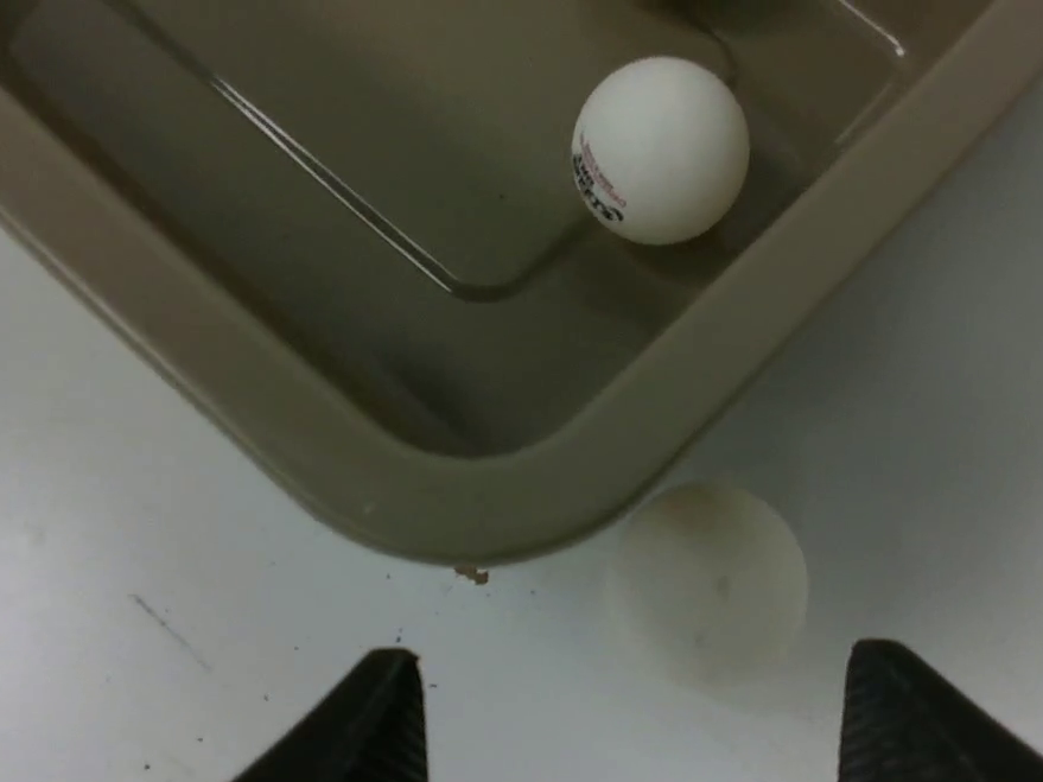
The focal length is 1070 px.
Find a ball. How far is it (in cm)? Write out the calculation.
Pixel: (708, 582)
Edges: (643, 653), (780, 515)
Apparent size = √((780 − 643)² + (653 − 515)²) = 194 px
Physical size ≈ 3.9 cm
Distance = focal length × physical size ÷ apparent size = 1070 × 3.9 ÷ 194 = 21.5 cm
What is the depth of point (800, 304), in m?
0.154
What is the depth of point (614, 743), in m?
0.223
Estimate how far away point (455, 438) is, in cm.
24.2
